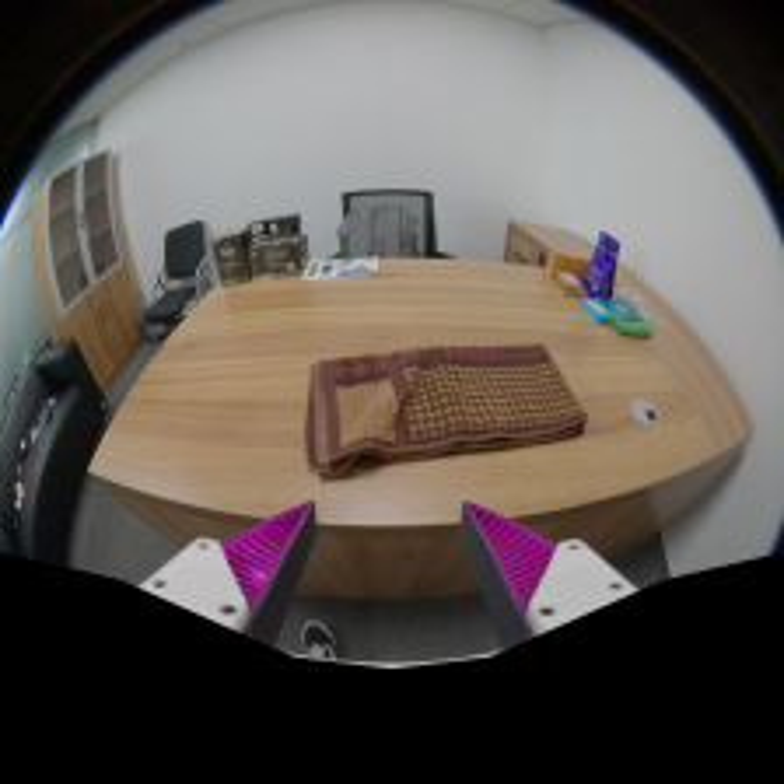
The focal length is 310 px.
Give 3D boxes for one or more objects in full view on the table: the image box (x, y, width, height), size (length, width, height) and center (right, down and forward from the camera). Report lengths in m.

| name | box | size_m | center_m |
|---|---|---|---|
| brown patterned cloth | [304, 346, 284, 130] | [0.366, 0.175, 0.032] | [0.074, 0.006, 0.392] |

